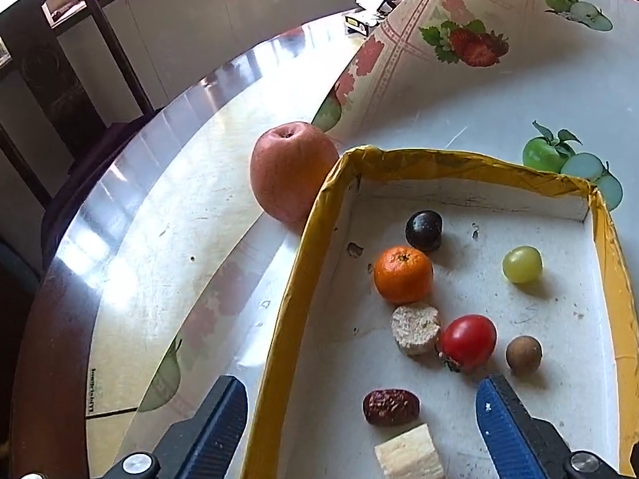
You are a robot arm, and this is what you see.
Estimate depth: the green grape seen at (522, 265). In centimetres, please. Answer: The depth is 23.7 centimetres.
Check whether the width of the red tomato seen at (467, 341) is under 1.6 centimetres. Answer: Nope.
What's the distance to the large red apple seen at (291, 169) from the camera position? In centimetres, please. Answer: The large red apple seen at (291, 169) sits about 26.0 centimetres away.
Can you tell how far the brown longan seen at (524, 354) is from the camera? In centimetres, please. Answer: The brown longan seen at (524, 354) sits about 20.5 centimetres away.
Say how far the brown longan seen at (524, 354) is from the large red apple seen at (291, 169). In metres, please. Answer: Somewhere around 0.185 metres.
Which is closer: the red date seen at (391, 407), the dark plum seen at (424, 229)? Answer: It looks like the red date is nearer.
